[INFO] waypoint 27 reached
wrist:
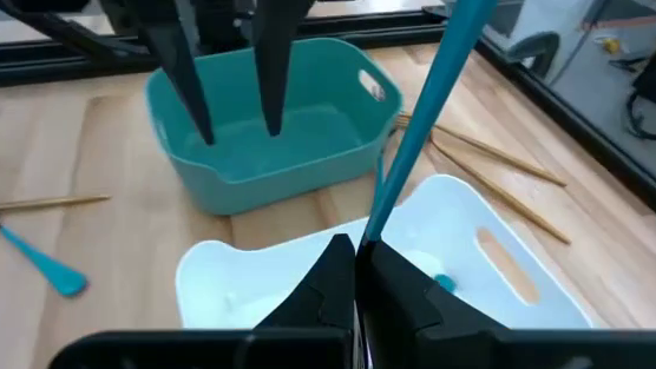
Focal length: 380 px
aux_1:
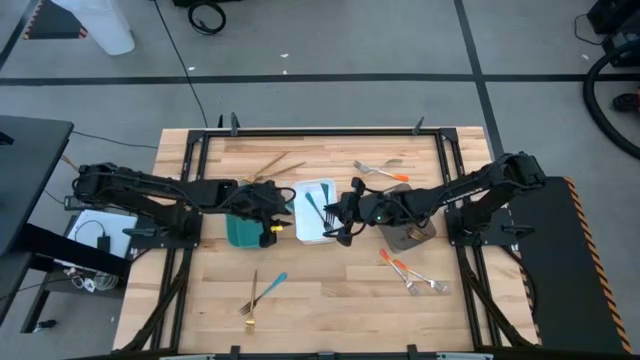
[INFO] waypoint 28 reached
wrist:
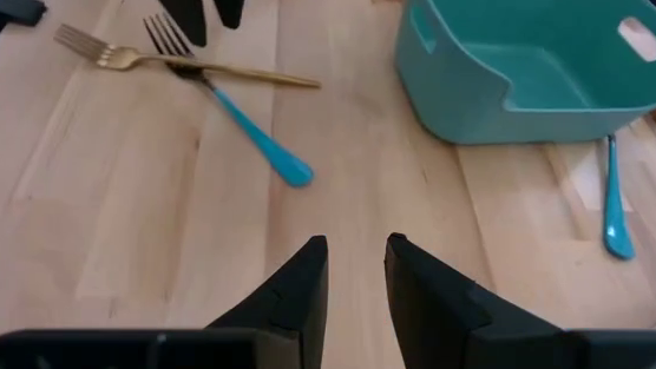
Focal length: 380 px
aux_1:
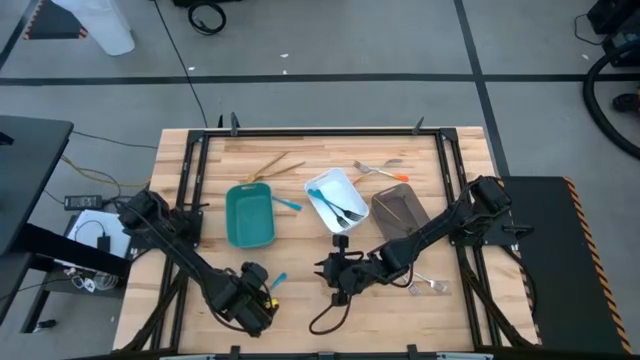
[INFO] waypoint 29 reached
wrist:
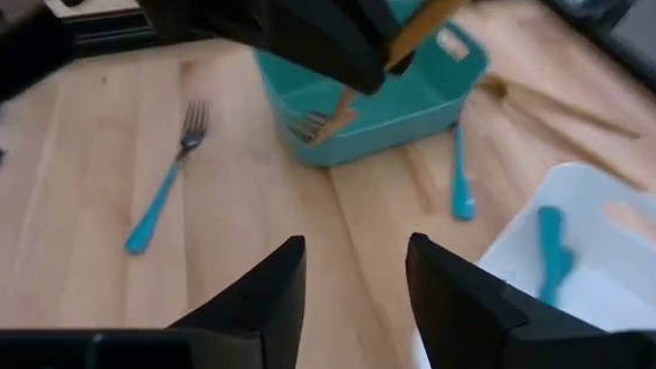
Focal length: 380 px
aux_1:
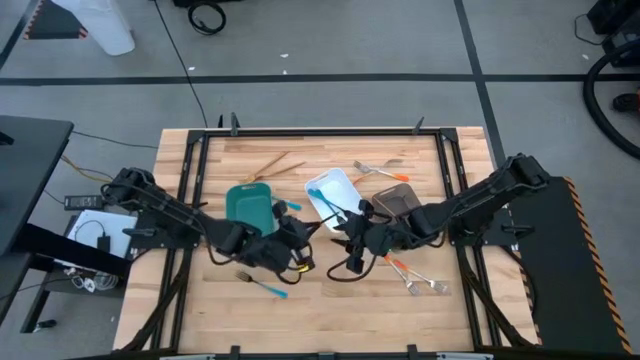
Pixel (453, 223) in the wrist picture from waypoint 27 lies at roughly 11.0 in from the camera.
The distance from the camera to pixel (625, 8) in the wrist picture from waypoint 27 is 113.9 in.
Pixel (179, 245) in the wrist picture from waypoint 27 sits 12.2 in from the camera.
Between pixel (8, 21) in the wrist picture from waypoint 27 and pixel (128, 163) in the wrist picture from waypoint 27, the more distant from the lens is pixel (8, 21) in the wrist picture from waypoint 27.
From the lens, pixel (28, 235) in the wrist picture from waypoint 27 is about 12.0 in away.
